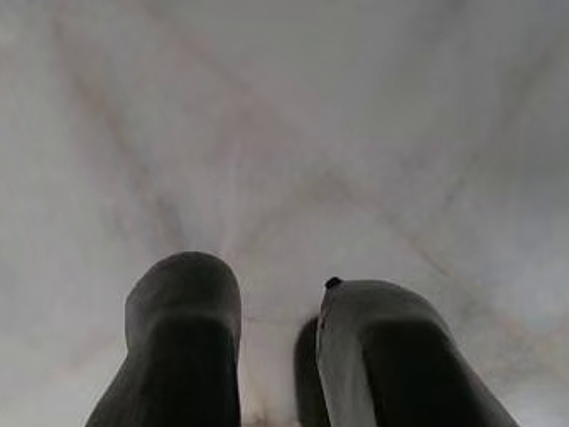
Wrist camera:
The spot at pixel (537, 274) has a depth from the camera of 64 centimetres.
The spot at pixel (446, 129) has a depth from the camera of 65 centimetres.
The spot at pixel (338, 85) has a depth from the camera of 65 centimetres.
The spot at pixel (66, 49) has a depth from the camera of 65 centimetres.
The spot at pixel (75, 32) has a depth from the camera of 65 centimetres.
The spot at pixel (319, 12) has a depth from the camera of 65 centimetres.
